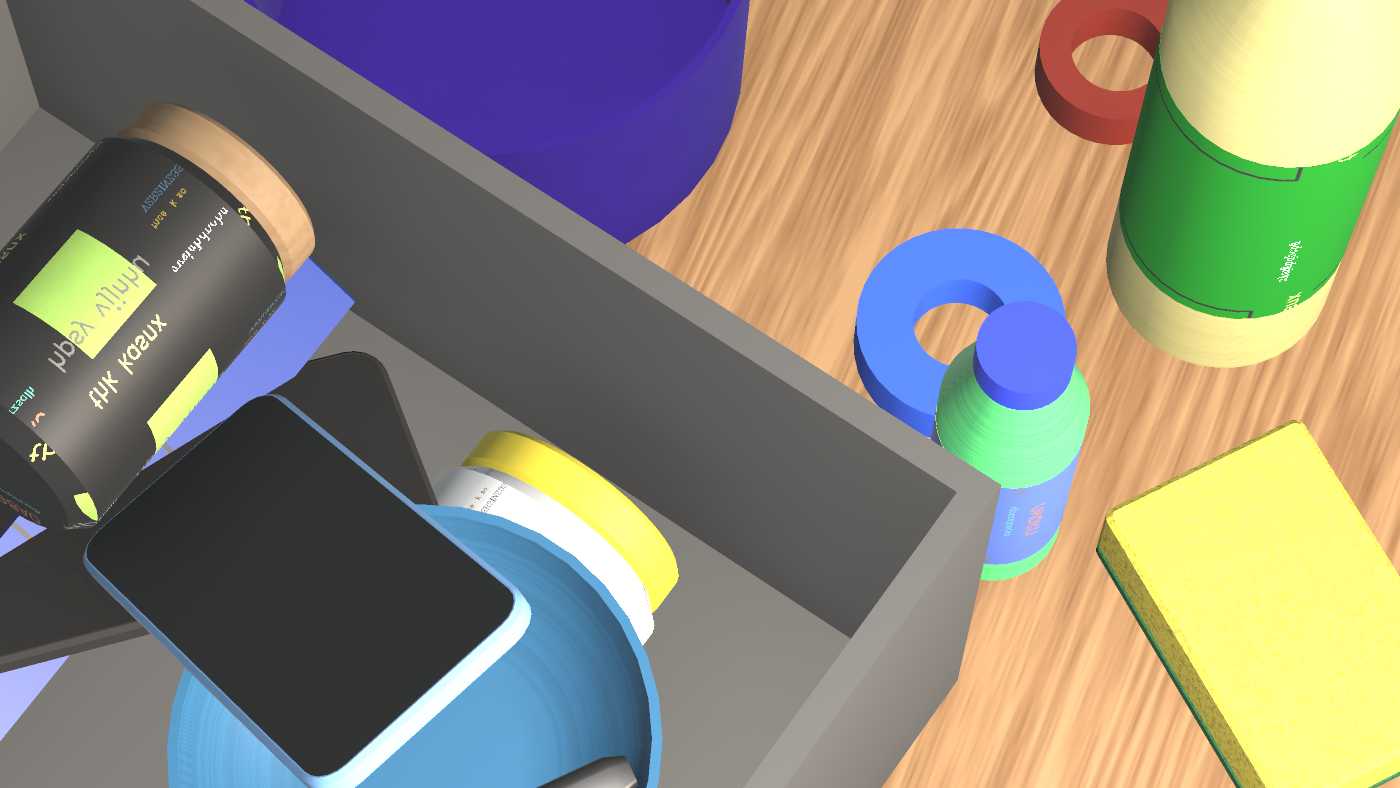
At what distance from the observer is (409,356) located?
4.224 ft

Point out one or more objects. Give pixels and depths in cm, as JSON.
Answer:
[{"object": "bottle", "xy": [1018, 426], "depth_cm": 116.0}]

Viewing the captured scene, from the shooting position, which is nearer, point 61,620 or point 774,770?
point 774,770

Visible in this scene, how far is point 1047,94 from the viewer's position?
132.1 centimetres

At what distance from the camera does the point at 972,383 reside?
1162 millimetres

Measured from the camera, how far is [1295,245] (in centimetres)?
120.7

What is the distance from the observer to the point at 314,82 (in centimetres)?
114.1

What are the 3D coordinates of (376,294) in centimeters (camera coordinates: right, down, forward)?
(-10.6, -3.3, 126.4)

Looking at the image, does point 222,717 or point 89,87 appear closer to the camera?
point 222,717

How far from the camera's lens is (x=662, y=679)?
4.081 feet

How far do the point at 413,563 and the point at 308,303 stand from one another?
151 millimetres

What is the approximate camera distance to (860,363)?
4.204 ft

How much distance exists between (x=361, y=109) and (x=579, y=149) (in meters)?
0.106

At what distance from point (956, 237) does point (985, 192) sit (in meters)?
0.034

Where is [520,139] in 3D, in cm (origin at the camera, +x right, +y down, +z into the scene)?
(-6.1, -8.7, 131.9)

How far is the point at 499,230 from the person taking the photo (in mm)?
1146

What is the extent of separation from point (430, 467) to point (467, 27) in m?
0.164

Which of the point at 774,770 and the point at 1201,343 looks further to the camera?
the point at 1201,343
